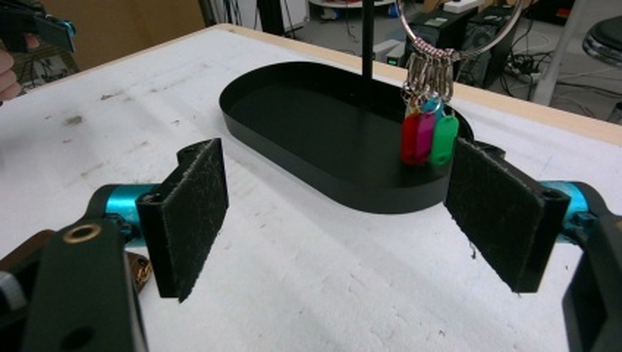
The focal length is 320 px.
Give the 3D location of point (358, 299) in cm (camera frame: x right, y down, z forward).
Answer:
(3.1, 8.1, 20.8)

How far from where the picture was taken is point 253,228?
10.30 inches

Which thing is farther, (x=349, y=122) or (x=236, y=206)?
(x=349, y=122)

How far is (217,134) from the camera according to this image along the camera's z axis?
37.5 cm

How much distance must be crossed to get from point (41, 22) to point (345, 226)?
352 mm

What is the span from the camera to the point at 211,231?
0.10 meters

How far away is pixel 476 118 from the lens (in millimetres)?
348

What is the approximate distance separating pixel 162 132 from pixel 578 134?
1.505 ft

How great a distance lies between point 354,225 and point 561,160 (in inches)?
7.93

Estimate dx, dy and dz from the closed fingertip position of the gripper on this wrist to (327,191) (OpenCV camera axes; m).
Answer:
(0.006, 0.007, 0.162)

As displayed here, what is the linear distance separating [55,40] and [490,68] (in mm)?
1712

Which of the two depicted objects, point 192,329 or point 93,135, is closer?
point 192,329

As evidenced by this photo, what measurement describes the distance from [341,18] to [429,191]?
2832 mm

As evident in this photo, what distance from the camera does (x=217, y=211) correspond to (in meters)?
0.10

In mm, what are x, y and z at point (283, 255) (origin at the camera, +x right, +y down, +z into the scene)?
(-20, 60, 239)

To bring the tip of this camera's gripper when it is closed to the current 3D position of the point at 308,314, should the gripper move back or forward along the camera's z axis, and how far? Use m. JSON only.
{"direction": "forward", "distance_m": 0.091}

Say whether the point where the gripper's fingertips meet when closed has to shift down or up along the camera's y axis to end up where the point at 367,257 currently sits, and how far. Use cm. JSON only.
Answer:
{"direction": "down", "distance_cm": 5.3}

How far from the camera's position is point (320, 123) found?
36.7cm

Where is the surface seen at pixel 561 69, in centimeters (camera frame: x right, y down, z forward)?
(134.3, -56.8, 169.7)

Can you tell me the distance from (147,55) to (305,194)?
510 millimetres

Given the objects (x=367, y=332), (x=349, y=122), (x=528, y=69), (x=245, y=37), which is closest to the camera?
(x=367, y=332)

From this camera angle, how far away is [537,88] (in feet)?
4.73

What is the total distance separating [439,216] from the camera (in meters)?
0.25

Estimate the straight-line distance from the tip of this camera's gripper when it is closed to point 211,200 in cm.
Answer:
4.2

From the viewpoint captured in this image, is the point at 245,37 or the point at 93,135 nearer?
the point at 93,135

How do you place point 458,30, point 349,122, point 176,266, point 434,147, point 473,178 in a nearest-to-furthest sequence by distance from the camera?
point 176,266 < point 473,178 < point 434,147 < point 349,122 < point 458,30

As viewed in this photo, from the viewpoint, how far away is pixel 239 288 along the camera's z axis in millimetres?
223
